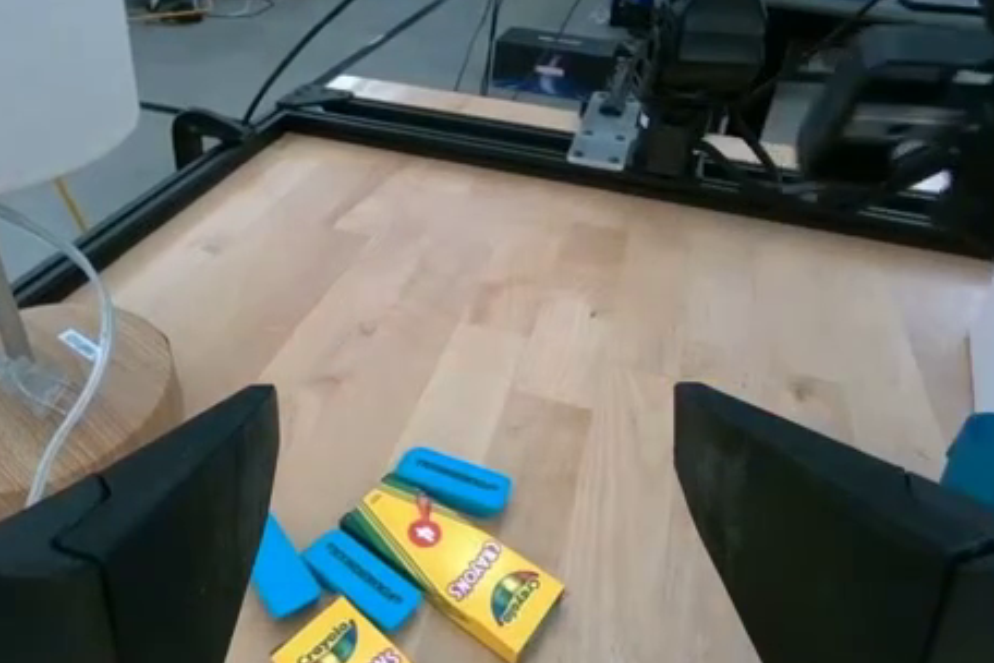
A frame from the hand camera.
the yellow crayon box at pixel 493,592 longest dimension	9.4 centimetres.
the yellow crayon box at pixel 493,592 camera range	29.5 centimetres.
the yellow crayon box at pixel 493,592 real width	3.6 centimetres.
